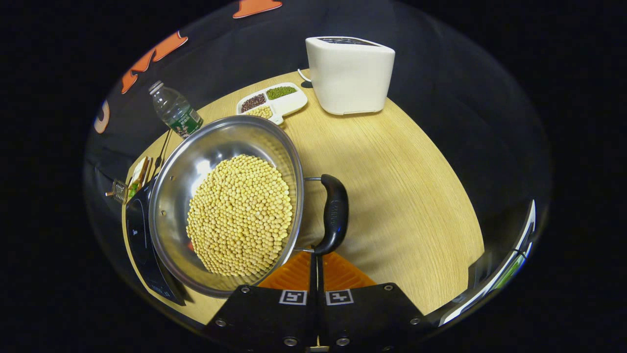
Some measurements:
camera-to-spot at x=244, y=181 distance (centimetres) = 19
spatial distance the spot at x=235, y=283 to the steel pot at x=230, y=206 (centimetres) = 11
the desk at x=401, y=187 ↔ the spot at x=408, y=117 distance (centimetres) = 15
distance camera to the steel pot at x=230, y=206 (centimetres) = 18
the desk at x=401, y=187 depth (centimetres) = 17
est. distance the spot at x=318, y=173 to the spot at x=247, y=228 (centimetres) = 12
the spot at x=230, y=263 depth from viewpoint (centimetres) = 14
